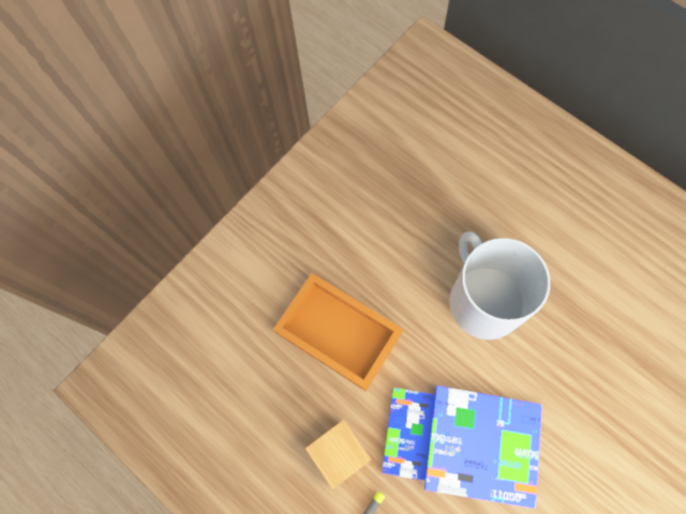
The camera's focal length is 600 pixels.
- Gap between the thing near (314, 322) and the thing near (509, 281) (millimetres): 63
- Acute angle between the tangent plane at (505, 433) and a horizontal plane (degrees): 9
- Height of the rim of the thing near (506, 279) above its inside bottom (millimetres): 101
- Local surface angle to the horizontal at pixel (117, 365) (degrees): 0
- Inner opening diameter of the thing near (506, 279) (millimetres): 85
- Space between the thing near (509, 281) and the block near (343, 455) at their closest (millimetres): 174
